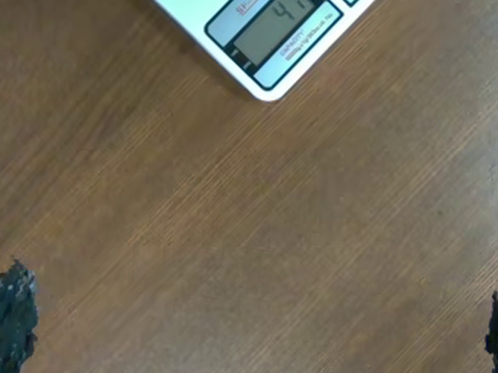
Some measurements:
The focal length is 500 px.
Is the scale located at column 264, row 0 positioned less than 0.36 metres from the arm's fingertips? yes
